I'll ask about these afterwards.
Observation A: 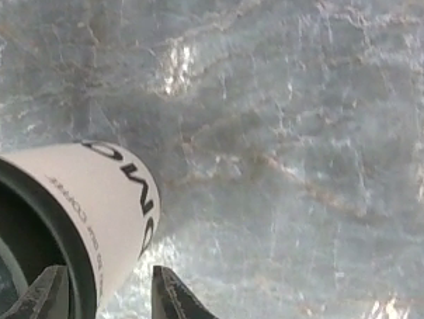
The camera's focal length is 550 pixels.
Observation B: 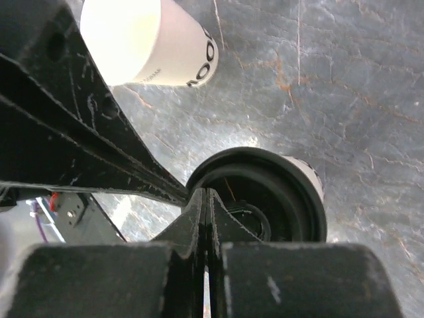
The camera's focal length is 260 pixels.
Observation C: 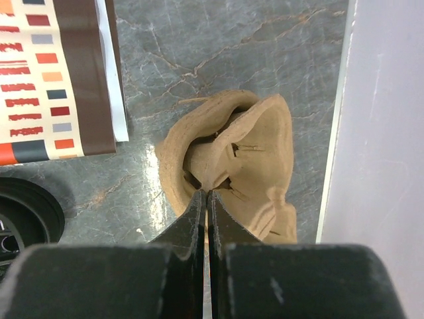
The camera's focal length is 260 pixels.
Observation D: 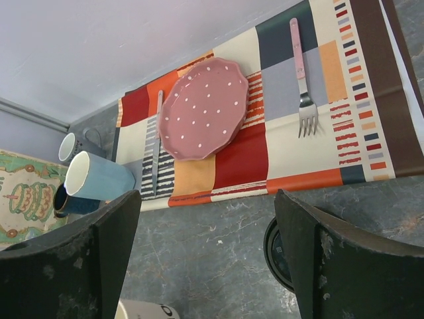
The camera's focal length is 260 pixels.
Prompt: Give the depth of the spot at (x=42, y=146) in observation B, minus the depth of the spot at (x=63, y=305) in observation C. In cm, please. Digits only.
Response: 4.7

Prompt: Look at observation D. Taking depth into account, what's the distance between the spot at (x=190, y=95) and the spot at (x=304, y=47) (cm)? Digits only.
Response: 21.6

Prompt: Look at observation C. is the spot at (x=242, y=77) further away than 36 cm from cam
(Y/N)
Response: N

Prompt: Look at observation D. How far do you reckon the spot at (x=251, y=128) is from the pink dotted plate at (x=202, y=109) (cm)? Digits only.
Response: 11.0

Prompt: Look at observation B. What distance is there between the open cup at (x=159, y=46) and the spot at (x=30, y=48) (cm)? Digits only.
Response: 13.8

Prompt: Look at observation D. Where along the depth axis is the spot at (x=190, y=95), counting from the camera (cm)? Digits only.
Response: 50.1

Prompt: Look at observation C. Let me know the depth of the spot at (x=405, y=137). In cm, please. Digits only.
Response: 27.6

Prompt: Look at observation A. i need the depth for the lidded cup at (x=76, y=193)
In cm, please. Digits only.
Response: 17.4

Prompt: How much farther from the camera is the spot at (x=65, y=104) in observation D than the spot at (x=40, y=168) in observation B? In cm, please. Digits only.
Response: 69.1

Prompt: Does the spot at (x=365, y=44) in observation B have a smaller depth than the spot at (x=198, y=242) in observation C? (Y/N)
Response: N

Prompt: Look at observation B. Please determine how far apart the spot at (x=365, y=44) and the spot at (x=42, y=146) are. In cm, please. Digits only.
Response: 24.0

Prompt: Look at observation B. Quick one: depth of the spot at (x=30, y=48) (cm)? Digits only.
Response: 6.0

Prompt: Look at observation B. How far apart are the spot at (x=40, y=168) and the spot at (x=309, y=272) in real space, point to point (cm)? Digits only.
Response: 8.0

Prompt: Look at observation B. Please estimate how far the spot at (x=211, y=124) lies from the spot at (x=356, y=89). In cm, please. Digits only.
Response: 14.4

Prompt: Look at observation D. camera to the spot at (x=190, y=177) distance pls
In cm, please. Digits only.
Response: 45.3

